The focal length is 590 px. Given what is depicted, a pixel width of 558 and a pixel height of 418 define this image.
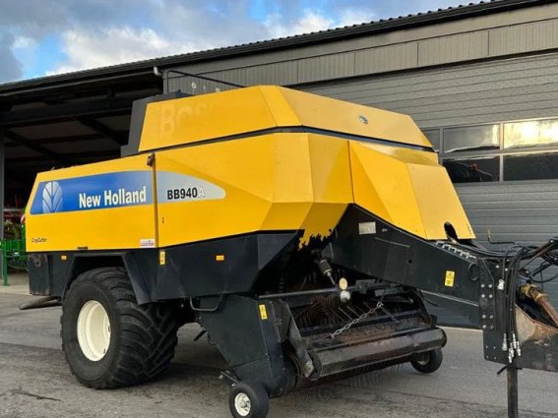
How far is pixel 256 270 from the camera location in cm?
450

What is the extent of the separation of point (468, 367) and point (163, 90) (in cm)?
990

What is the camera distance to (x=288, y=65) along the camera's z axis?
11.2 meters

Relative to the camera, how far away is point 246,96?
4.74 metres

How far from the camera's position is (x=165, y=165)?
5.16 metres

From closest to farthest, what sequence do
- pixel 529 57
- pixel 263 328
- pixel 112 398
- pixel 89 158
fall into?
1. pixel 263 328
2. pixel 112 398
3. pixel 529 57
4. pixel 89 158

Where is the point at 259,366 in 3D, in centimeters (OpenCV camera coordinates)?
(-15, 119, 443)

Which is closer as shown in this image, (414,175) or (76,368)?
(414,175)

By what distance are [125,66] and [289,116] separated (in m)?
10.1

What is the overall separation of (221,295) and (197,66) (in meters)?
8.67

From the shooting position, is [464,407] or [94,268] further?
[94,268]

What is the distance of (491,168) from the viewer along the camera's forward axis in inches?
370

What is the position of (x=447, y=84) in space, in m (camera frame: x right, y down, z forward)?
(2.78, -2.06, 9.78)

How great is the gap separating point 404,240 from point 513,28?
6105 millimetres

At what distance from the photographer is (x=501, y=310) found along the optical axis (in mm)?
3967

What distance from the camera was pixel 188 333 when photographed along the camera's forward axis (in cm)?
879

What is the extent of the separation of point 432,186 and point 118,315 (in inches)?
119

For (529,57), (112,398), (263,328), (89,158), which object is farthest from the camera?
(89,158)

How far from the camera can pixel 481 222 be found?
9.42 metres

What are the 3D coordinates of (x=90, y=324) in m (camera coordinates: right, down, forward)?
(-1.87, 1.14, 5.91)

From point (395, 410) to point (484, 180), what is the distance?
18.2 feet

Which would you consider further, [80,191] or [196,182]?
[80,191]

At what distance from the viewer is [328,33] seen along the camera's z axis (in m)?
10.6
